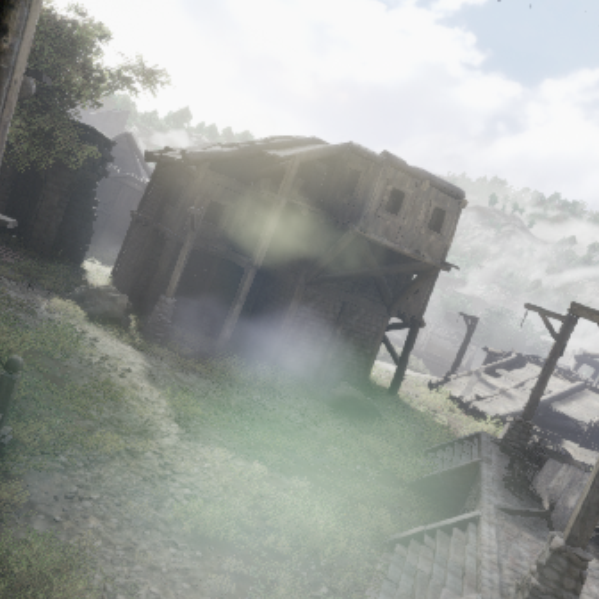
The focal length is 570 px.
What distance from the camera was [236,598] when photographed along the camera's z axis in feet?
29.9

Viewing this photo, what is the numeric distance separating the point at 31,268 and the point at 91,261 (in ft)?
42.9

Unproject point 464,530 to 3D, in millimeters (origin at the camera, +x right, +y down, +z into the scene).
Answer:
(3419, 4810, 12167)

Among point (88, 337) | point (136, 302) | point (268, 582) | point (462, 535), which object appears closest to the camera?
point (268, 582)

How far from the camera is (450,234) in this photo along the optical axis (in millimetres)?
23616

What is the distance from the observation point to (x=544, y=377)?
60.2ft

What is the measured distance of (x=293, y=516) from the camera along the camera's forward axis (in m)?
12.4

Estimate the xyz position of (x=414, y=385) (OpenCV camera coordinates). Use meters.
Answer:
(6.15, 4.65, 31.13)

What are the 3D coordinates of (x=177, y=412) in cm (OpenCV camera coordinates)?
(-332, 305, 1540)

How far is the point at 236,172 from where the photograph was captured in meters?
28.1

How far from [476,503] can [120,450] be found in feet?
26.7

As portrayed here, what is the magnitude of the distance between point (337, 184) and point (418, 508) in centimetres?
1266

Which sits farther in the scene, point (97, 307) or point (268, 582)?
point (97, 307)

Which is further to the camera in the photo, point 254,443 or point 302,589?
point 254,443

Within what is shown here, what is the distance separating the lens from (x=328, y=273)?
76.1ft

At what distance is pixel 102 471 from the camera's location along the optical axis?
438 inches

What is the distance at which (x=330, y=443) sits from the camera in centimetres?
1818

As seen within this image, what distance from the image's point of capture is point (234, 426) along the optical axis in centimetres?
1602

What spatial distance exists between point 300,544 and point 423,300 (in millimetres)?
17434

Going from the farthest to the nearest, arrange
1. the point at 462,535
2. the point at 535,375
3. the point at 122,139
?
the point at 122,139
the point at 535,375
the point at 462,535

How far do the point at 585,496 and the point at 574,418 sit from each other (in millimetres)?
21918

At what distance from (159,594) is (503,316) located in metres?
75.1

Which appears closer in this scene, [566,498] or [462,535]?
[462,535]
